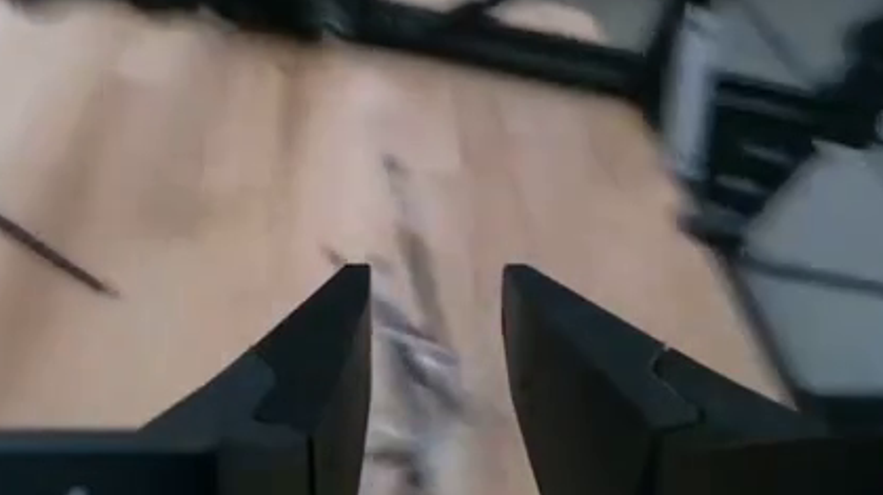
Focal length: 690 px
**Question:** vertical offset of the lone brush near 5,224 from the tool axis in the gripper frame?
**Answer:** 10.2 cm down

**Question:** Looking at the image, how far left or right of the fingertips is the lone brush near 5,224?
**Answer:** 22.7 cm to the left

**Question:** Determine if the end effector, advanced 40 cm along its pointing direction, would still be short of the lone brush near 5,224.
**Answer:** no

